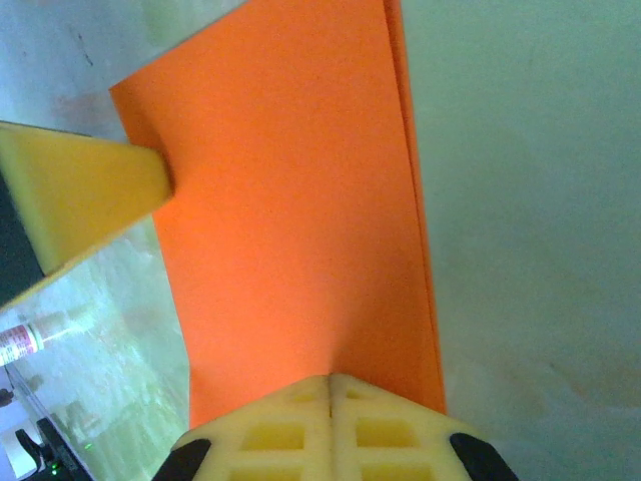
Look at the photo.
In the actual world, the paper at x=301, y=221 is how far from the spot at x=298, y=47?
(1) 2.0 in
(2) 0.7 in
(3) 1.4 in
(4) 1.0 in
3
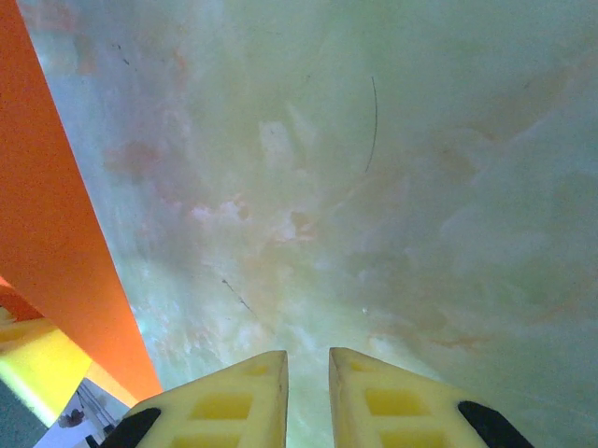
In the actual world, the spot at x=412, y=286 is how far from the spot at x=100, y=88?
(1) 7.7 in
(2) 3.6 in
1
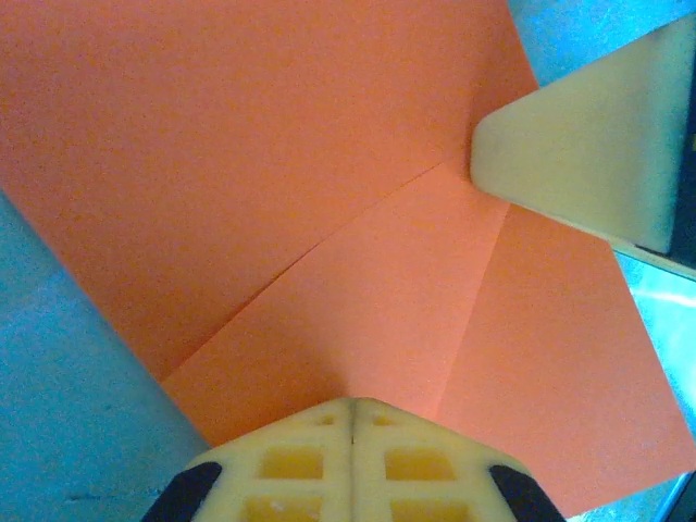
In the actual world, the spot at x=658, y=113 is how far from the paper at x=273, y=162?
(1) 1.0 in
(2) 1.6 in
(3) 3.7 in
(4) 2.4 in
4
